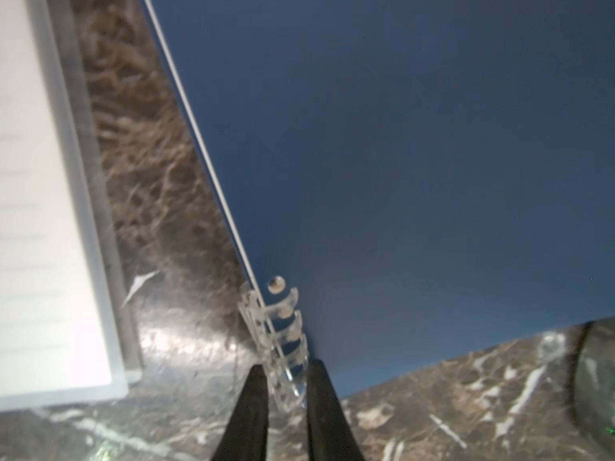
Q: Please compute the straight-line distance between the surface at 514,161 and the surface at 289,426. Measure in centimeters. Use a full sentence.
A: The 3D distance between the surface at 514,161 and the surface at 289,426 comes to 13 cm.
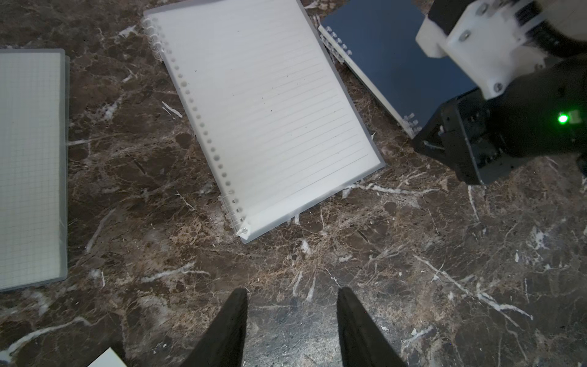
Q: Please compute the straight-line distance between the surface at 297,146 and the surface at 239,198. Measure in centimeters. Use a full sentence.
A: The 3D distance between the surface at 297,146 and the surface at 239,198 comes to 9 cm.
